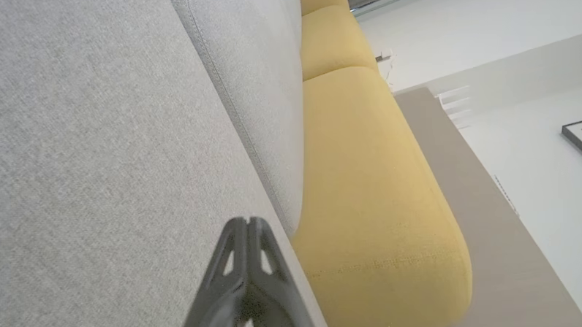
The distance from the camera to point (345, 61) is 173.4 cm.
Of point (489, 279) and point (323, 90), the one with the larger depth is point (323, 90).
The distance from the camera to point (454, 208) is 122.6 cm.
Point (4, 301) is at a depth of 11.7 cm.
Comparing point (141, 307) with point (19, 187), the object at greater depth is point (141, 307).
The actual distance between point (323, 90) and point (345, 61) is close to 28.9 cm.
